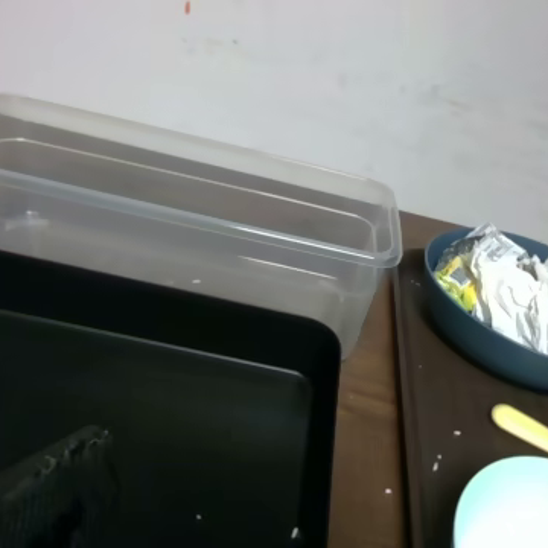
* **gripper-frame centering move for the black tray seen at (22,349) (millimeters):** left 199, down 100
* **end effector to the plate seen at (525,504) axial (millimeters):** 109
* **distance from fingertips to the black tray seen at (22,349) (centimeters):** 28.4
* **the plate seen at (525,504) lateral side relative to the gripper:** right
